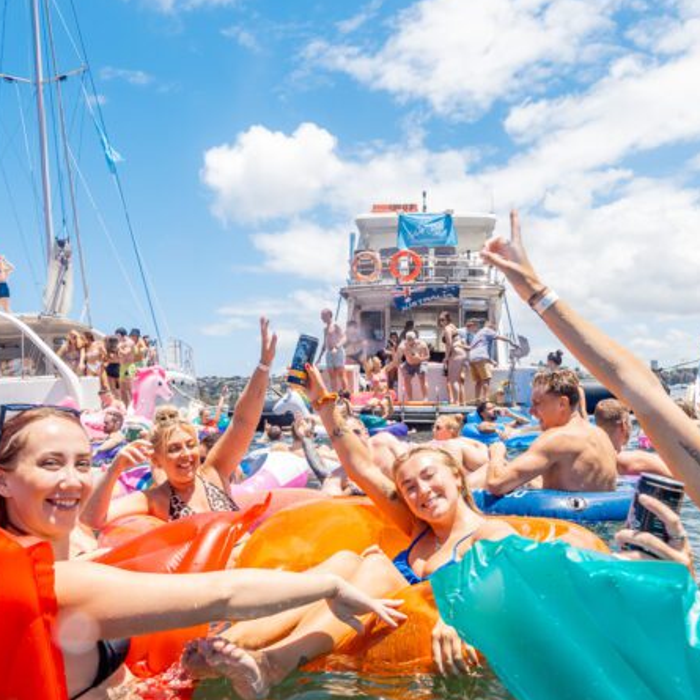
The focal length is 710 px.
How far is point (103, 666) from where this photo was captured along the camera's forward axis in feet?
6.49

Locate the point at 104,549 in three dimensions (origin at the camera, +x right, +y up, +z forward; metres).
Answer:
(-1.26, -1.03, 3.60)

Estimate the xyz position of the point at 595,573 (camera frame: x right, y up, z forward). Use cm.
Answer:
(56, -51, 158)

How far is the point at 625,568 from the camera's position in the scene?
4.99ft

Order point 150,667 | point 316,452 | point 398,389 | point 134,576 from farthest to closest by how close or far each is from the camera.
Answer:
point 398,389 → point 316,452 → point 150,667 → point 134,576

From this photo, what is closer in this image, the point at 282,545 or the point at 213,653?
the point at 213,653

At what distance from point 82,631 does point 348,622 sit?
2.55 ft

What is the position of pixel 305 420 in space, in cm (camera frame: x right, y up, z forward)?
(-52, -85, 841)

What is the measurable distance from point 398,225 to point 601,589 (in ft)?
78.4

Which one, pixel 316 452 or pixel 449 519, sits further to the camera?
pixel 316 452

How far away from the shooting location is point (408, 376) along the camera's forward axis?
55.0ft

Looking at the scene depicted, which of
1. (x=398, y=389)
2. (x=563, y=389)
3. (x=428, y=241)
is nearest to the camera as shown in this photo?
(x=563, y=389)

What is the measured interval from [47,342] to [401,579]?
15.9 metres

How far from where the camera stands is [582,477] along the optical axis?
19.3ft

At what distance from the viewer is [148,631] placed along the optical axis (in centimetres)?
166

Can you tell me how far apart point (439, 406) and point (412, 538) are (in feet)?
37.3

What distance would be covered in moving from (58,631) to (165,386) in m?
12.2

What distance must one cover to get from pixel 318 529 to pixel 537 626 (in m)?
1.98

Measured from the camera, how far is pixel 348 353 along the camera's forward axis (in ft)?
75.8

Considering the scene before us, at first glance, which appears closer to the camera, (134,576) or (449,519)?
(134,576)

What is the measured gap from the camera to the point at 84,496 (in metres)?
2.03

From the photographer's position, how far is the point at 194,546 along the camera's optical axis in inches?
132

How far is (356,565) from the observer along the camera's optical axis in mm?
3122
